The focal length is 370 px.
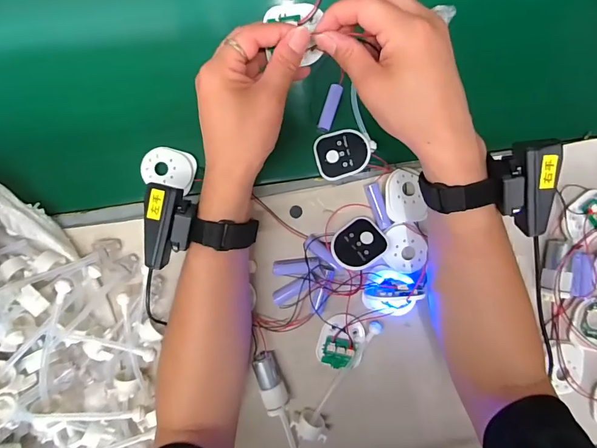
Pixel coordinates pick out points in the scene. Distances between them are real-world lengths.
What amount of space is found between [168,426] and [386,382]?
9.31 inches

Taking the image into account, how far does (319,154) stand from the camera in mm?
396

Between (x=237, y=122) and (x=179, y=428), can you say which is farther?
(x=179, y=428)

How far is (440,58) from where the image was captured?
25.3cm

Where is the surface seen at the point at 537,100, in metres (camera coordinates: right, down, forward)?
(0.451, -0.233, 0.695)

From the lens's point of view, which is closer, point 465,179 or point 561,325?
point 465,179

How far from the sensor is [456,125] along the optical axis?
267mm

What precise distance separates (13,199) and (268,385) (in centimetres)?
31.4

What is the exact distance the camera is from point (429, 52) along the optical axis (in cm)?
24.9

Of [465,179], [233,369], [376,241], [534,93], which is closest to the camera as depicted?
[465,179]

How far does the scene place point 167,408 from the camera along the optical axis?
0.32 metres

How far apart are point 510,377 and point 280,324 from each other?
0.22 metres

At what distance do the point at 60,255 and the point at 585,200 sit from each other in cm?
55.4

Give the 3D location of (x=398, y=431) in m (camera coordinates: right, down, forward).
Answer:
(0.116, 0.239, 0.424)

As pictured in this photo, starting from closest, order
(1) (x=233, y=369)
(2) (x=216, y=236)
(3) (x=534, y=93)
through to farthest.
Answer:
(2) (x=216, y=236) < (1) (x=233, y=369) < (3) (x=534, y=93)

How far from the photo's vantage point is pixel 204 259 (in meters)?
0.32

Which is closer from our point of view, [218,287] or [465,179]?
[465,179]

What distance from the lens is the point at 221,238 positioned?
306mm

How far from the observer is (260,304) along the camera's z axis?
1.312 feet

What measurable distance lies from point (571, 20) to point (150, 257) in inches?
29.10

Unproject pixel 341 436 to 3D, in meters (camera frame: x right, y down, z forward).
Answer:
(0.048, 0.238, 0.412)

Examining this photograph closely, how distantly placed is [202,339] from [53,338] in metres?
0.14

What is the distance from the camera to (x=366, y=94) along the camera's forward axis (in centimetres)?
28.0
